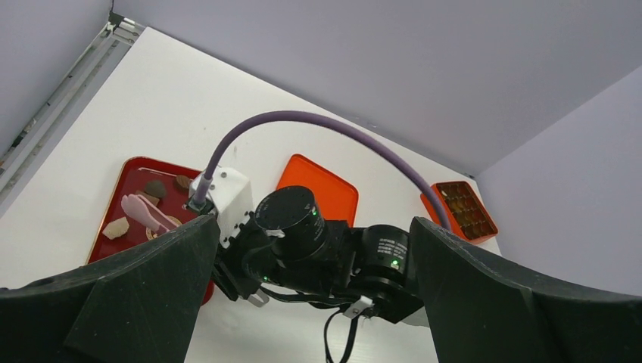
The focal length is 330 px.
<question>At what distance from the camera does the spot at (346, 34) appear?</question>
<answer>77.8 cm</answer>
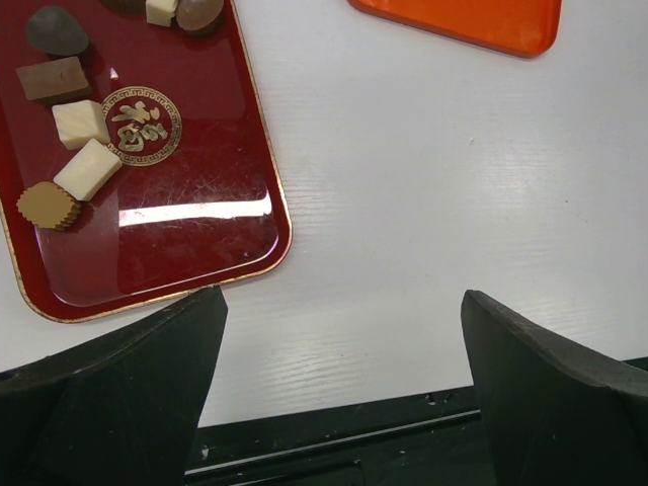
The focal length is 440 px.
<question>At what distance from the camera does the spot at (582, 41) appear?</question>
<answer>36.9 cm</answer>
